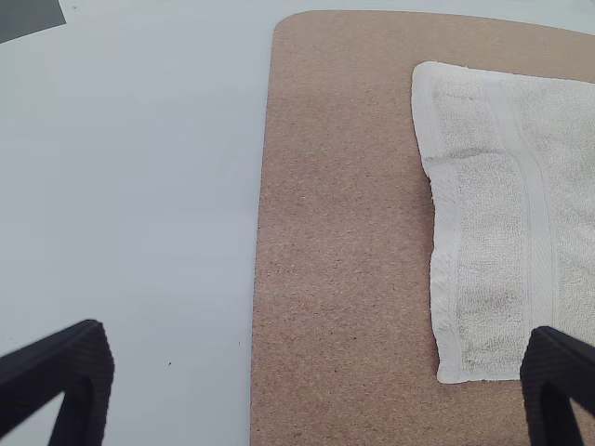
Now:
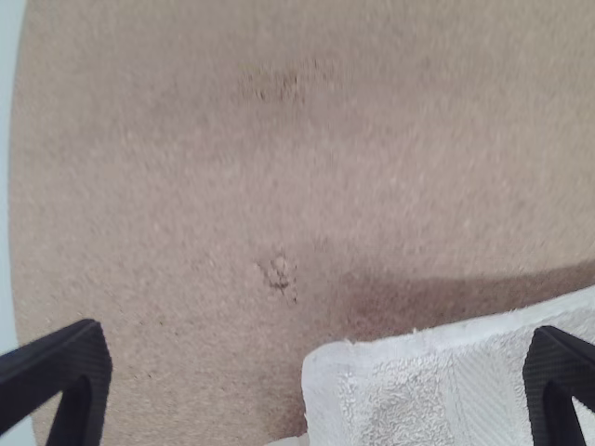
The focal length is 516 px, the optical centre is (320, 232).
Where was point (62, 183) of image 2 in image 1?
[308, 112]
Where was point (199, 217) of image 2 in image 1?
[391, 135]
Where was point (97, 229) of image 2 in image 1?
[331, 134]
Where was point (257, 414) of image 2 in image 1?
[418, 228]
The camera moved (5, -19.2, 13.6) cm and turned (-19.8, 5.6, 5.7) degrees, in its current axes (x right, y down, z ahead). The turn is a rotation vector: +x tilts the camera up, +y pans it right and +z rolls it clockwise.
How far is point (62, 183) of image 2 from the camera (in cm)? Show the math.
Same point in image 1: (308, 112)
Lens distortion: too large to triangulate
Estimated depth ≈ 19.3 cm
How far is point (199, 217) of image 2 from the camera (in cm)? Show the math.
Same point in image 1: (391, 135)
Lens distortion: small
With the camera's turn undone = (391, 135) rotated by (19.8, -5.6, -5.7) degrees = (325, -75)
Shift in y = -75 - 217 = -292 px
Pixels from centre = -75 - 232 = -307 px
Depth = (focal length * move down - pixels from centre * move ahead) / shift = (516 * (-19.2) - (-307) * 13.6) / (-292) = (-9907.2 - (-4175.2)) / (-292) = -5732 / (-292) = 19.6 cm
